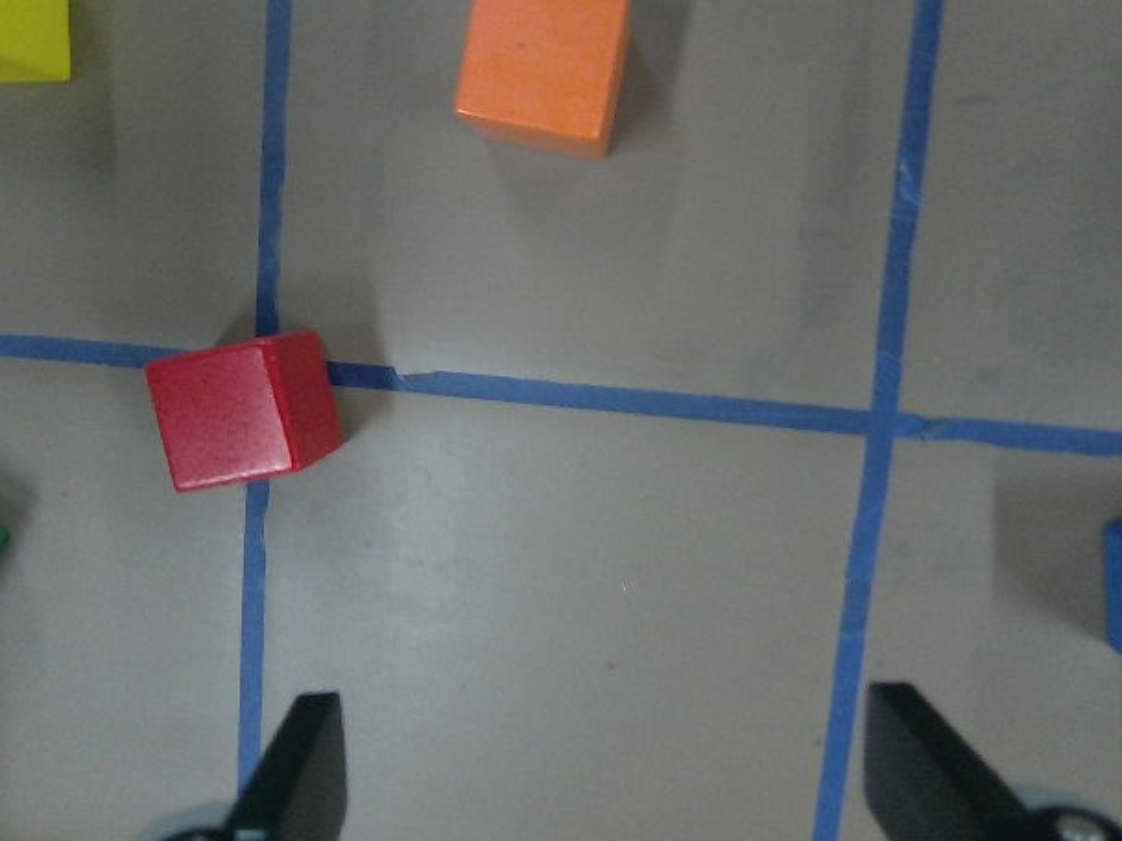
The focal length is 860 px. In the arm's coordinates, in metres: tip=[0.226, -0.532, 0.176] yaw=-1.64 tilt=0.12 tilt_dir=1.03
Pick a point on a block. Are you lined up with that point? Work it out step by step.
Block: at (550, 34)
Spot straight below the gripper: (618, 516)
Offset right in the picture ≈ -0.018 m
Offset up in the picture ≈ 0.169 m
Picture right, in the arm's axes = (cos(yaw), sin(yaw)) = (cos(-1.64), sin(-1.64)) = (-0.069, -0.998)
Picture up, in the arm's axes = (-sin(yaw), cos(yaw)) = (0.998, -0.069)
Move = offset right * picture right + offset up * picture up = -0.018 * (-0.069, -0.998) + 0.169 * (0.998, -0.069) = (0.170, 0.006) m
Target = tip + move = (0.226, -0.532) + (0.170, 0.006) = (0.396, -0.526) m
Distance to move = sqrt(0.170^2 + 0.006^2) = 0.170 m
Lined up (within 0.02 m)? 0.170 >= 0.02, so no
